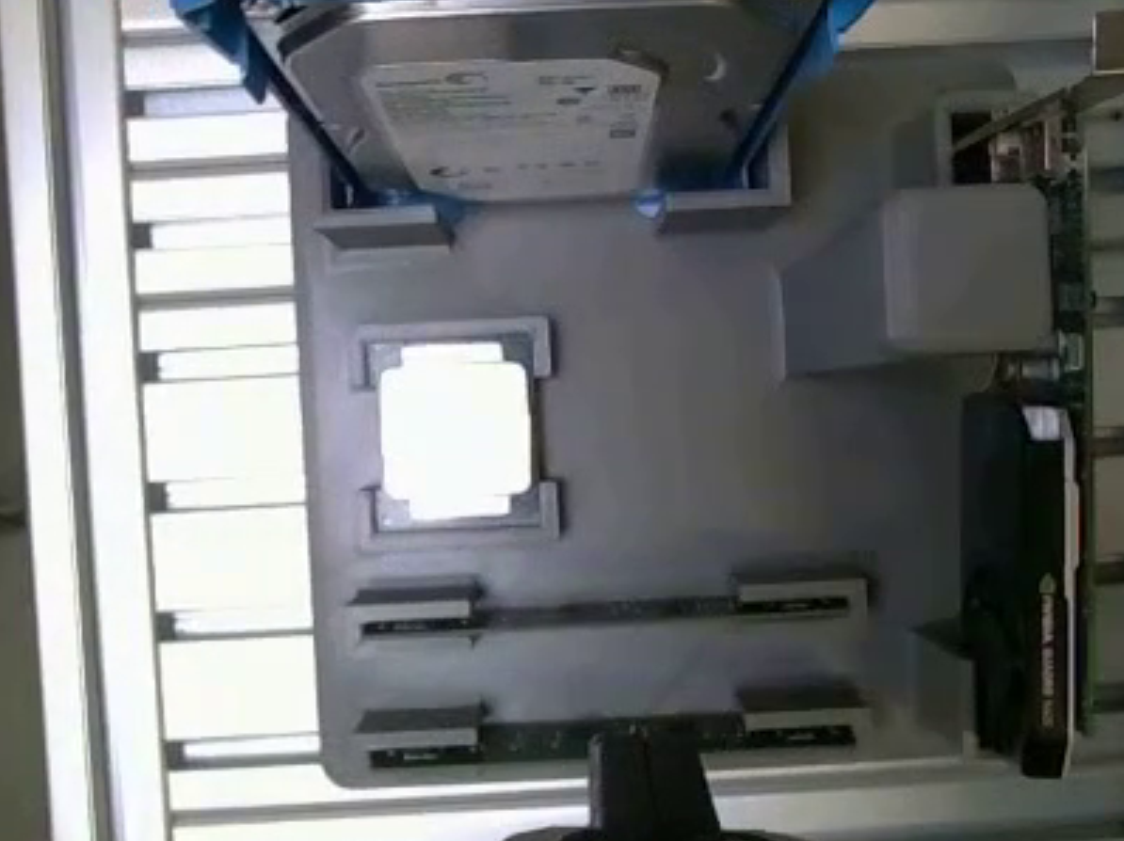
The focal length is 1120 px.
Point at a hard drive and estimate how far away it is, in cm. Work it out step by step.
Pixel: (526, 46)
Edge pixels: (215, 44), (844, 25)
Apparent size = sqrt((844 - 215)**2 + (44 - 25)**2) = 629 px
True size ~ 11.2 cm
Distance from the camera = focal length * true size / apparent size = 1120 * 11.2 / 629 = 19.9 cm
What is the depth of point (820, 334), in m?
0.274
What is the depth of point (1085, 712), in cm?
25.8
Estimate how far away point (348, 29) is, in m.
0.189
